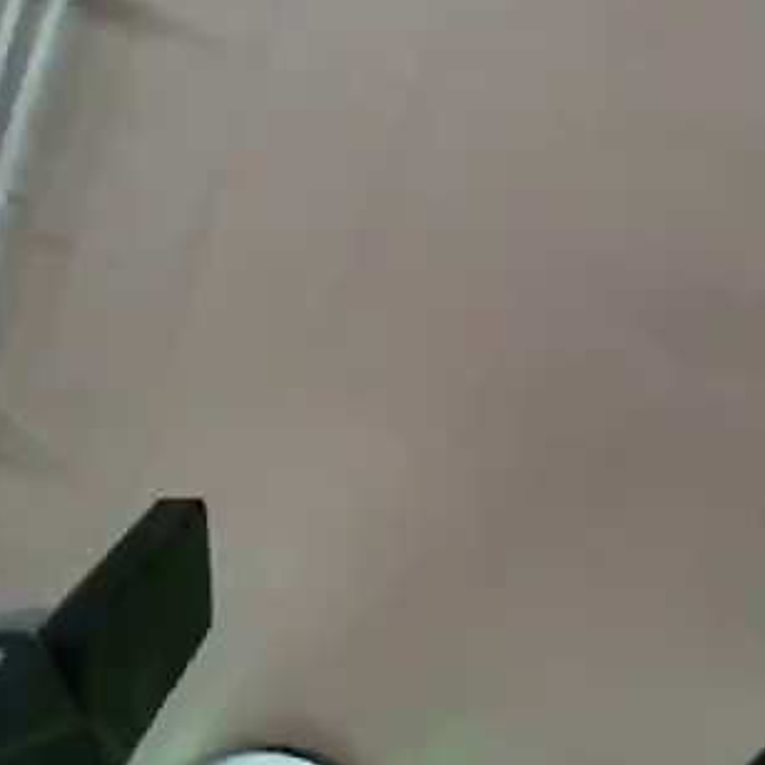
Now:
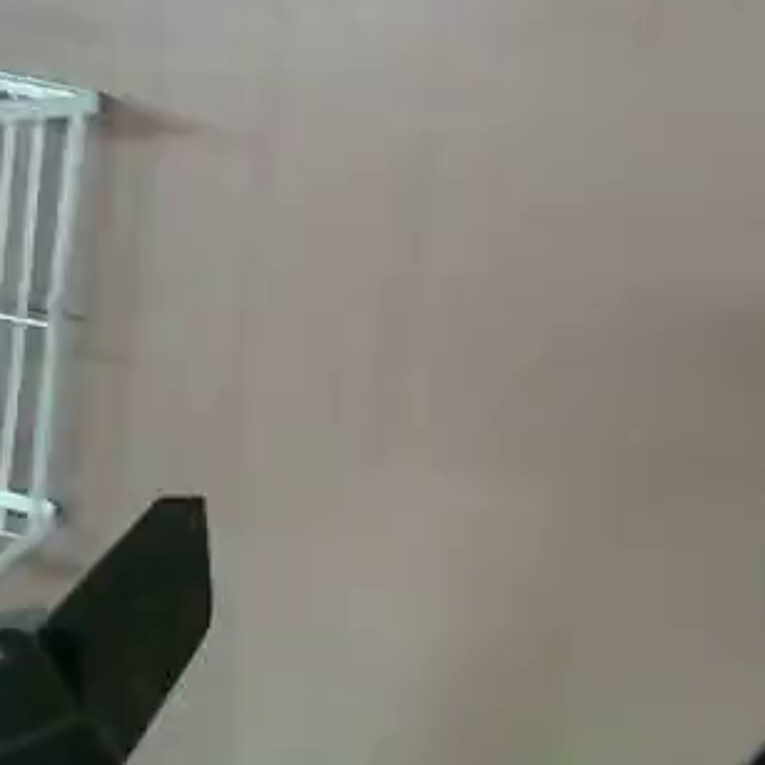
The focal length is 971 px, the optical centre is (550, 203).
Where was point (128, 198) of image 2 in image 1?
[98, 88]
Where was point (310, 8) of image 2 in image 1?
out of view
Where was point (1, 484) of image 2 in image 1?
out of view
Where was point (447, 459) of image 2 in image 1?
[379, 413]
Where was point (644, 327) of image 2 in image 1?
[602, 323]
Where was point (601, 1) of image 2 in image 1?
out of view
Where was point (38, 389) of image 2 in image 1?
out of view
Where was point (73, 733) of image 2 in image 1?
on the gripper
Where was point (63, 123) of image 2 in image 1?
out of view
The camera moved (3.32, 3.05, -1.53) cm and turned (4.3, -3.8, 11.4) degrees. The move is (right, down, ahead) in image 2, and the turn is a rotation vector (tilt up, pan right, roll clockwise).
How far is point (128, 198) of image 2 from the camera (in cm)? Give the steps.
Match in image 1: (98, 88)
Lens distortion: small
Without the rotation = (98, 88) rotated by (-4.3, 3.8, -11.4) degrees = (169, 245)
Shift in y = 245 − 198 = 47 px
Pixels from centre = 245 − 203 = 42 px
Depth = (focal length × move down − pixels from centre × move ahead) ÷ shift = (971 × 3.05 − 42 × (-1.53)) ÷ 47 = (2961.55 − (-64.26)) ÷ 47 = 3025.81 ÷ 47 = 64.4 cm
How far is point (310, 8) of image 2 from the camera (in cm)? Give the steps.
Match in image 1: out of view, so can't triangulate
Estimated depth ≈ 62.1 cm
